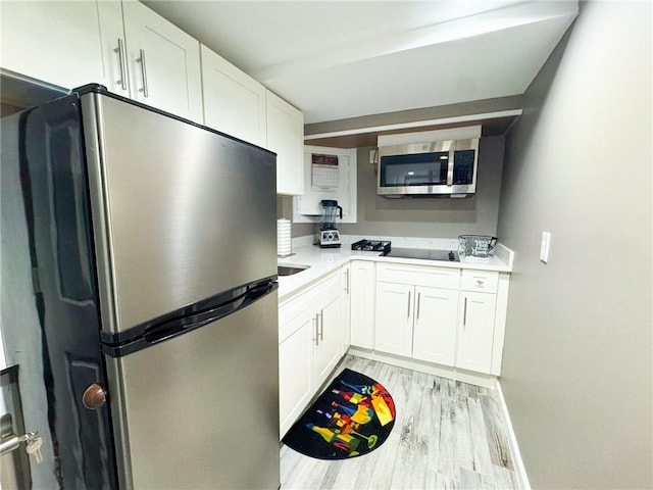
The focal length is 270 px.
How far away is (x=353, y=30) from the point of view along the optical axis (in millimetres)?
1337

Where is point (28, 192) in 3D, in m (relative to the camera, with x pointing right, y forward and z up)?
(-0.72, 0.65, 0.13)

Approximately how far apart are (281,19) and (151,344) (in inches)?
55.9

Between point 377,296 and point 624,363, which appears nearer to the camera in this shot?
point 624,363

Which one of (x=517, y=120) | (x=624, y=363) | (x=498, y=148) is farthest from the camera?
(x=498, y=148)

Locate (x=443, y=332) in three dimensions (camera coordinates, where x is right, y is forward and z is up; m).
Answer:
(0.91, 2.10, -0.68)

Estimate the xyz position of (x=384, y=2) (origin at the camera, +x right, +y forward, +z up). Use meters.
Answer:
(0.25, 1.16, 1.04)

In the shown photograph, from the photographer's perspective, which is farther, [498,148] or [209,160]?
[498,148]

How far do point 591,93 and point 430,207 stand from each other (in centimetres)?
175

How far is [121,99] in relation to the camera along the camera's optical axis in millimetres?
574

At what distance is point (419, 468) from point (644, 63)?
1.76m

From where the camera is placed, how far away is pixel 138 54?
1.03 metres

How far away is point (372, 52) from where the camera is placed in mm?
1415

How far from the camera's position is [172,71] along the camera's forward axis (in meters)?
1.17

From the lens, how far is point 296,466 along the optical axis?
55.2 inches

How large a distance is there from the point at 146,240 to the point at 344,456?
1.49 metres

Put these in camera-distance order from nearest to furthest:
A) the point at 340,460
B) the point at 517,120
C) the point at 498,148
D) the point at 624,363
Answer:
the point at 624,363 → the point at 340,460 → the point at 517,120 → the point at 498,148

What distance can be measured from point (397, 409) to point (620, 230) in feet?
5.24

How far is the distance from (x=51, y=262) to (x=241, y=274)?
1.54ft

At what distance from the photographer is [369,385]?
2047mm

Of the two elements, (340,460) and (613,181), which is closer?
(613,181)

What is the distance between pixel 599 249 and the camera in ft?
2.60

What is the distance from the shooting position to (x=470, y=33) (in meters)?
1.25
